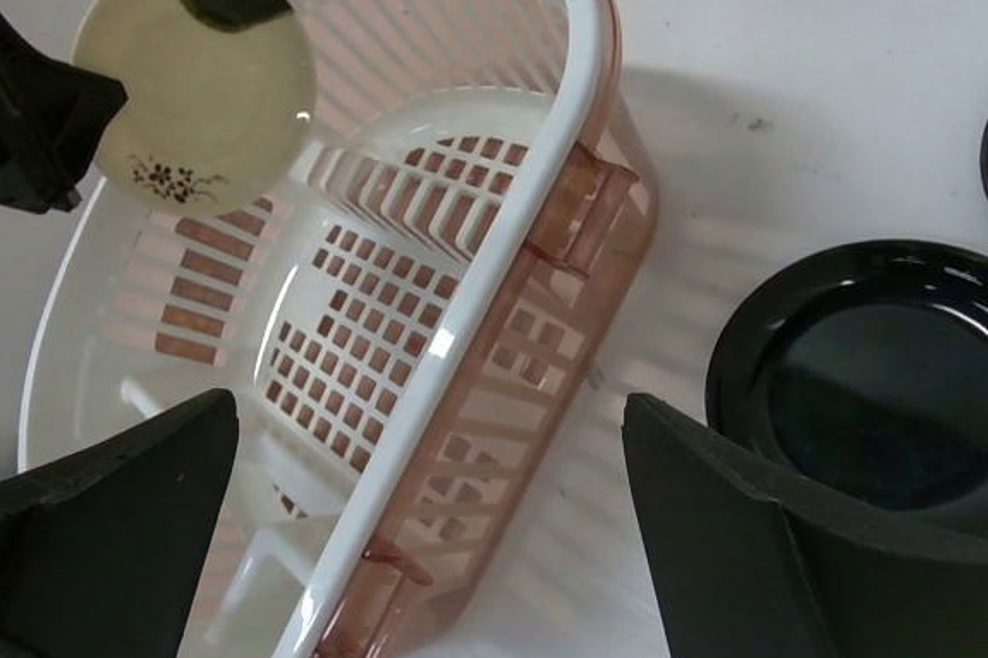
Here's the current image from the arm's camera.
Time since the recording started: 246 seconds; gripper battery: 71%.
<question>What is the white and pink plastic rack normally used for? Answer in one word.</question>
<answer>Drying</answer>
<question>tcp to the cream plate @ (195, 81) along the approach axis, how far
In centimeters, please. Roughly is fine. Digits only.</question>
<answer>28</answer>
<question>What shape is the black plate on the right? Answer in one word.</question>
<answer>Round</answer>
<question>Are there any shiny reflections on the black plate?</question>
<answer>Yes, light reflects off its glossy rim.</answer>
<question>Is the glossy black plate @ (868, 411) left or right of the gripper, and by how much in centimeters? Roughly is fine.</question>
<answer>right 20</answer>
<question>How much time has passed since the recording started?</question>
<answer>246 seconds</answer>
